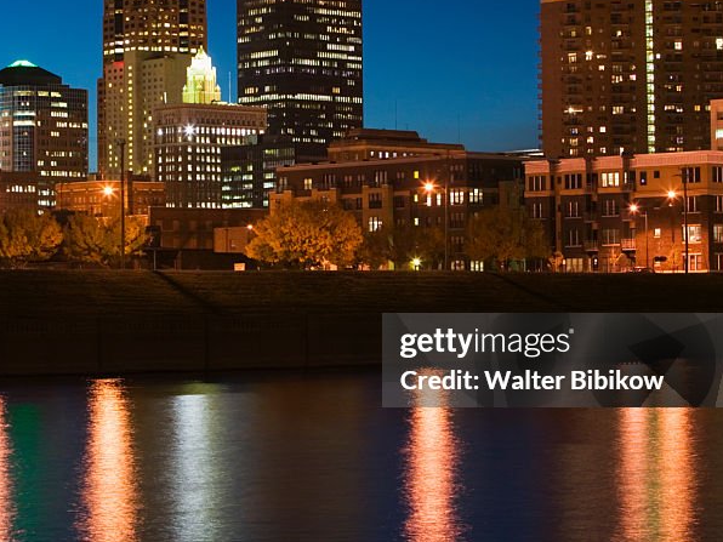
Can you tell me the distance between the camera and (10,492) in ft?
119

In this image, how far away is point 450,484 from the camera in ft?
124

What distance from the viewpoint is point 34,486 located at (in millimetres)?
37097

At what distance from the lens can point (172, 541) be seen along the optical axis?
100ft

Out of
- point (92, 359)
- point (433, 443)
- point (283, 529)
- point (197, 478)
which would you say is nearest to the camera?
point (283, 529)

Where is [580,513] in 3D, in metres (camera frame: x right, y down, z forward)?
(4.35, 4.83, 33.88)

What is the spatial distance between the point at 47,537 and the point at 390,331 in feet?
161

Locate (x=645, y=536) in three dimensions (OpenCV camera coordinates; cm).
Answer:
(519, 486, 3119)

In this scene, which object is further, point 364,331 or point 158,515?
point 364,331

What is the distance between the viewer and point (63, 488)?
36919 mm

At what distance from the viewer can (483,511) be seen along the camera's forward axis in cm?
3414

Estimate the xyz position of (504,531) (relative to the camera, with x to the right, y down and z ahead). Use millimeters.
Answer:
(2666, 4893, 31825)

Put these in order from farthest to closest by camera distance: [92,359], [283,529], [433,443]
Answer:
[92,359] > [433,443] > [283,529]

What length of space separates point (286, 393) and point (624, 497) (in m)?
26.7

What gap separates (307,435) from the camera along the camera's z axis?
154ft

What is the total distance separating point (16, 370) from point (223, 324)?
32.5 ft

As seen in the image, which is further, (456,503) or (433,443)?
(433,443)

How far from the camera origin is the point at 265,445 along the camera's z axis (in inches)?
1765

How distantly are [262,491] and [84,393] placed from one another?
83.6ft

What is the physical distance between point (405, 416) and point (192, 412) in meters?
6.84

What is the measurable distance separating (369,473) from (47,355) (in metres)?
32.7

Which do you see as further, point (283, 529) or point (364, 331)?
point (364, 331)

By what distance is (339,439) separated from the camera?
46262 mm
